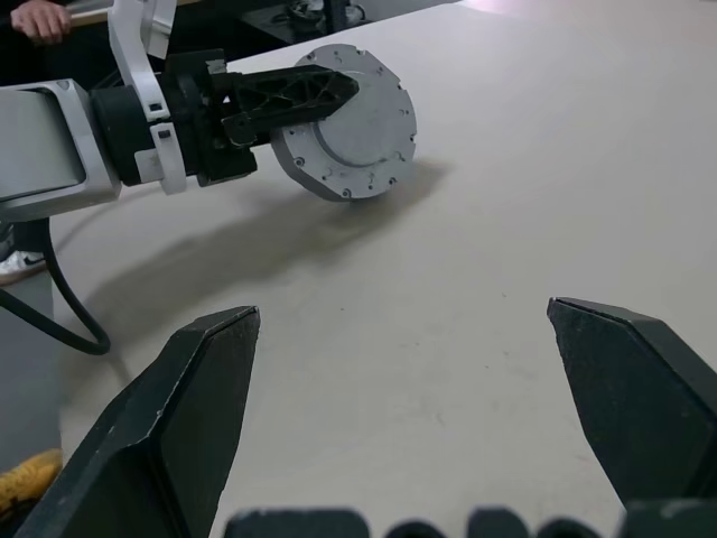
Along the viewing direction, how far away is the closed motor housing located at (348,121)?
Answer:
Approximately 259 mm.
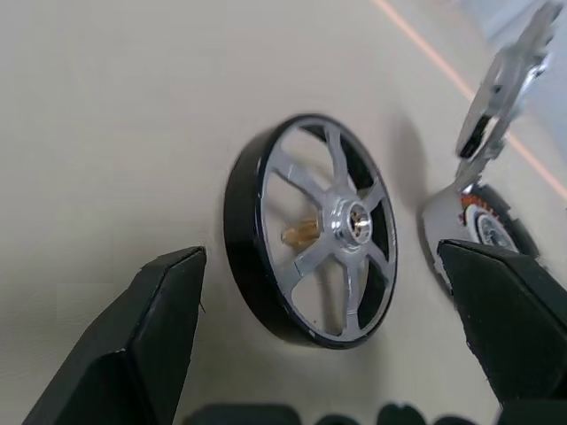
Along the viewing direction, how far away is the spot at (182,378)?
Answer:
Approximately 79 mm.
